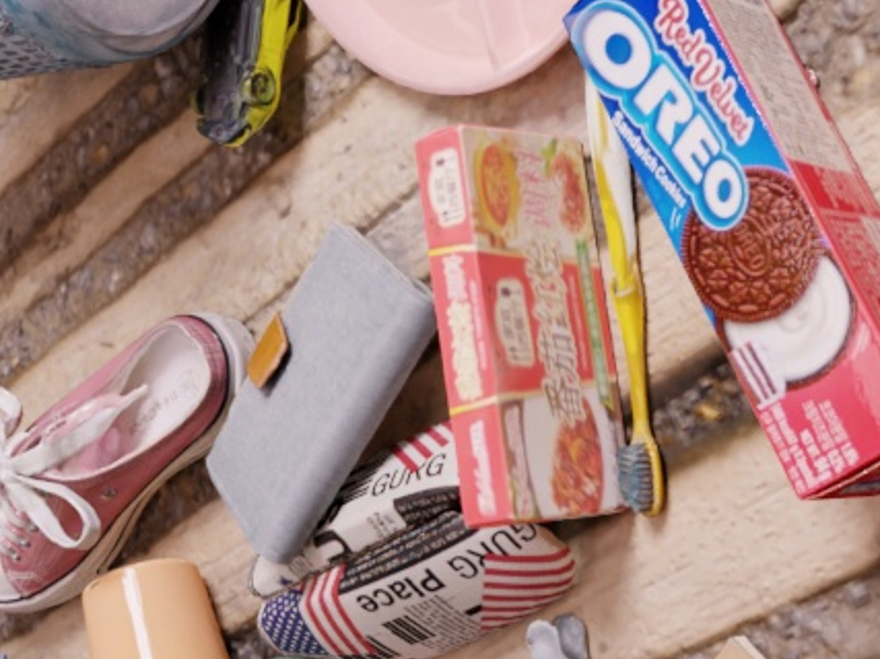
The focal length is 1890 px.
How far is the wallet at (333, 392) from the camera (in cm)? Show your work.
Edges: (394, 262), (238, 524)
Physical size across the line of sight: about 13.2 cm
Size in the image = sqrt((394 - 238)^2 + (524 - 262)^2) = 305 px
Depth = focal length * physical size / size in the image = 1890 * 13.2 / 305 = 81.8 cm
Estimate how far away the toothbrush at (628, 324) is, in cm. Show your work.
Edges: (606, 109), (645, 516)
Physical size across the line of sight: about 16.0 cm
Size in the image = sqrt((645 - 606)^2 + (516 - 109)^2) = 409 px
Depth = focal length * physical size / size in the image = 1890 * 16.0 / 409 = 73.9 cm
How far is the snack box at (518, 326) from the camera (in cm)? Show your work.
Edges: (498, 128), (549, 521)
Physical size across the line of sight: about 15.4 cm
Size in the image = sqrt((549 - 498)^2 + (521 - 128)^2) = 396 px
Depth = focal length * physical size / size in the image = 1890 * 15.4 / 396 = 73.5 cm
